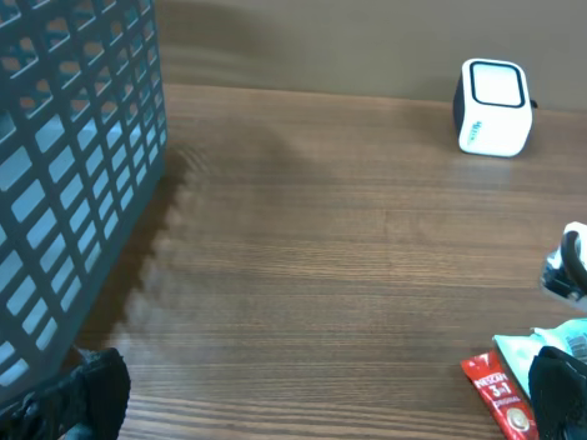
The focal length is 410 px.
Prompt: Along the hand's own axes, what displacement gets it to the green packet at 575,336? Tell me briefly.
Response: Shift 20.4 cm right, 15.7 cm down and 18.9 cm forward.

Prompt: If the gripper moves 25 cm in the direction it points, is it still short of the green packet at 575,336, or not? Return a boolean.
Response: False

